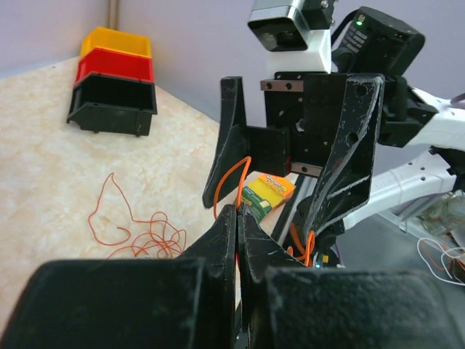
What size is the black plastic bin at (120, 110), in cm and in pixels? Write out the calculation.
Real span ≈ 19.2 cm
Opposite edges: (71, 99), (156, 112)
Apparent span = √((156 - 71)² + (112 - 99)²) = 86 px
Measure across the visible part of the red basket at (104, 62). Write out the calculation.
Real span ≈ 18.0 cm
Opposite edges: (79, 66), (152, 64)
Apparent span = √((152 - 79)² + (66 - 64)²) = 73 px
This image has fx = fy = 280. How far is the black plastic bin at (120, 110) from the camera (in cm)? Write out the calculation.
Distance from the camera = focal length × real span / apparent span = 280 × 19.2 / 86 = 62.5 cm
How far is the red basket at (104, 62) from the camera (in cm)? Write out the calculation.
Distance from the camera = focal length × real span / apparent span = 280 × 18.0 / 73 = 69.0 cm
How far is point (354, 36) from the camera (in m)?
0.259
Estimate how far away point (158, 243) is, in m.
0.509
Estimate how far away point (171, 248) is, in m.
0.508
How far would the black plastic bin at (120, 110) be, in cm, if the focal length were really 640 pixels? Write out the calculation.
Distance from the camera = focal length × real span / apparent span = 640 × 19.2 / 86 = 142.9 cm
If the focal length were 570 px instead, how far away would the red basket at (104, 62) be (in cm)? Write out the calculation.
Distance from the camera = focal length × real span / apparent span = 570 × 18.0 / 73 = 140.5 cm
